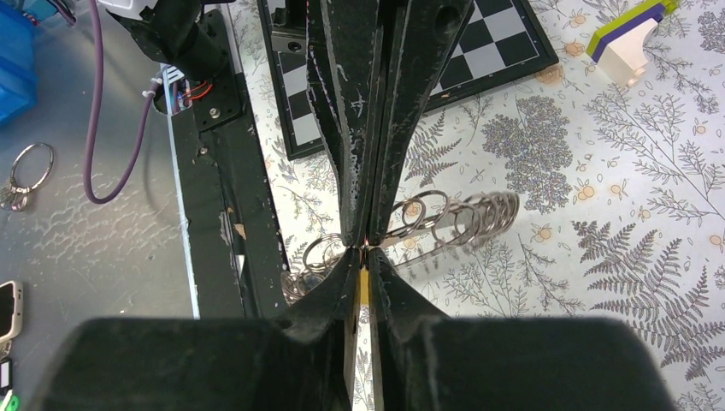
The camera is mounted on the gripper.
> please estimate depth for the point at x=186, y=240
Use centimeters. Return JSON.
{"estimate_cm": 47.0}
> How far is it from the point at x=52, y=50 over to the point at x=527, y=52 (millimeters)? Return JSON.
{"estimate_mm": 790}
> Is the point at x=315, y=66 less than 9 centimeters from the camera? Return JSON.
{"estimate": false}
